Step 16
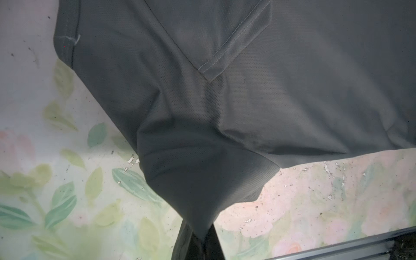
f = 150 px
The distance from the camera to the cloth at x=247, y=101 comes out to 16.2cm.
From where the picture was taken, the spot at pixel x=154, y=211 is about 18.1cm away.
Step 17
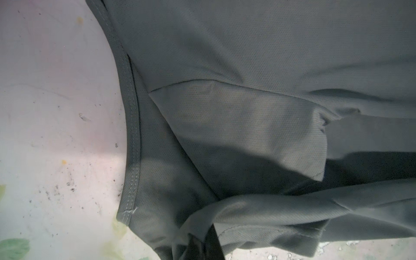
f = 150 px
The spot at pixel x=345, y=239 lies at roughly 15.9cm from the camera.
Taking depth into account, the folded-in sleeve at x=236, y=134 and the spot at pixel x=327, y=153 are 9.4cm apart.
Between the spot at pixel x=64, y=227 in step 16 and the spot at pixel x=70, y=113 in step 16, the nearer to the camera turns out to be the spot at pixel x=70, y=113 in step 16.
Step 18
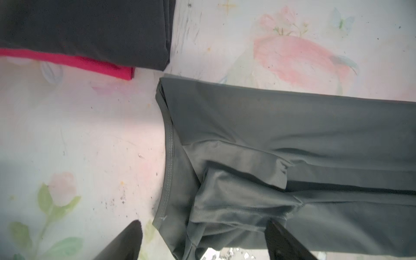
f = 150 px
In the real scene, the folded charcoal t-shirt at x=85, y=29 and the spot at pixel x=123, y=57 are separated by 4.5cm, point to point.
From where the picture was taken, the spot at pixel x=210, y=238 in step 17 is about 7.4cm away.
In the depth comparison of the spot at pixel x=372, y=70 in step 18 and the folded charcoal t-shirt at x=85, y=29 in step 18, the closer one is the folded charcoal t-shirt at x=85, y=29 in step 18.
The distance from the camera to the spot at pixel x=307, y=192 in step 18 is 23.6cm.
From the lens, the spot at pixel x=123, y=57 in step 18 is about 19.4cm away.
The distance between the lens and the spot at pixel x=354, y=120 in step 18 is 24.9cm.
